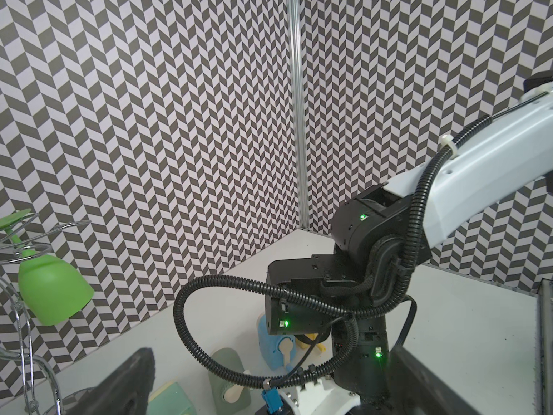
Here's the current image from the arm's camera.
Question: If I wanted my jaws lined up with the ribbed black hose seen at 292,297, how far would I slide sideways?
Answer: right 0.032 m

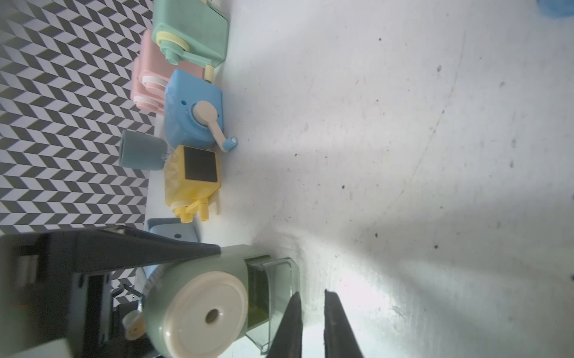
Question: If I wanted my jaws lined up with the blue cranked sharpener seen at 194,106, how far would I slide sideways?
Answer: left 0.125 m

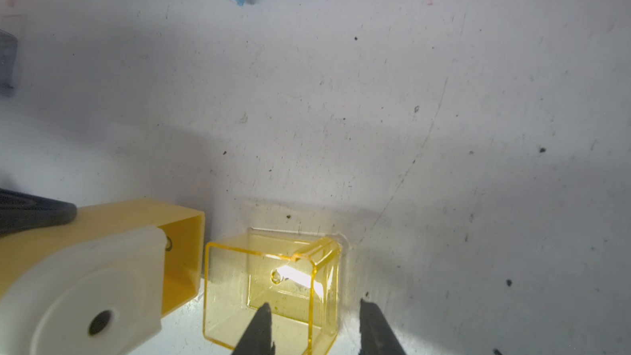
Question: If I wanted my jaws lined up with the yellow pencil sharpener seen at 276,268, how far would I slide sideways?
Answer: left 0.013 m

